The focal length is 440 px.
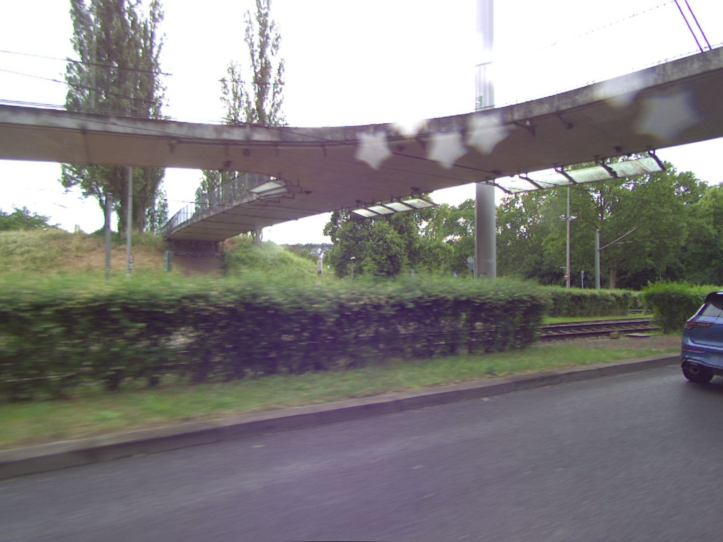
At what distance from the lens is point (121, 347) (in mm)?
5458

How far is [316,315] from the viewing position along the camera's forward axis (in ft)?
22.8

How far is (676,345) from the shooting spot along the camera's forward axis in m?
6.11

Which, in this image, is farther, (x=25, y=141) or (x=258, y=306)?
(x=25, y=141)

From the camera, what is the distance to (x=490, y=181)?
17442 millimetres

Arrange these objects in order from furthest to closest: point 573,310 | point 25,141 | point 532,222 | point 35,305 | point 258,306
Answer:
1. point 532,222
2. point 573,310
3. point 25,141
4. point 258,306
5. point 35,305

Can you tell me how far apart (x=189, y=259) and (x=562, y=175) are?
32677 millimetres

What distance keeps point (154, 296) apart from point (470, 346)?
6.19 m

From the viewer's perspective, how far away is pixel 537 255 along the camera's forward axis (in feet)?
208

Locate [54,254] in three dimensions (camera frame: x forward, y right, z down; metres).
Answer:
(34.31, -24.45, -1.26)

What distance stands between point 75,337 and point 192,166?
32.2ft

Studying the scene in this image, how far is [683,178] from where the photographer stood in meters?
44.6

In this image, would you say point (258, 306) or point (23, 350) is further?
point (258, 306)

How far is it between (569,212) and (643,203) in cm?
664

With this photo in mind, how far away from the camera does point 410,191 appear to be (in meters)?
19.5

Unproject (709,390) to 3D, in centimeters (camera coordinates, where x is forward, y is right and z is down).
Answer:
(573, 430, 143)

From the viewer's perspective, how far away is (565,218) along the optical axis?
43279mm

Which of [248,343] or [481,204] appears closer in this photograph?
[248,343]

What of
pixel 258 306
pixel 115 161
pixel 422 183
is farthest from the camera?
pixel 422 183

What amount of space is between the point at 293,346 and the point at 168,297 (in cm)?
207

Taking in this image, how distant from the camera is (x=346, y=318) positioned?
7348mm

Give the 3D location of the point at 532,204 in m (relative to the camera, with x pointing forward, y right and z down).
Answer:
(63.12, 23.76, -8.87)

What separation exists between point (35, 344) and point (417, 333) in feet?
18.8
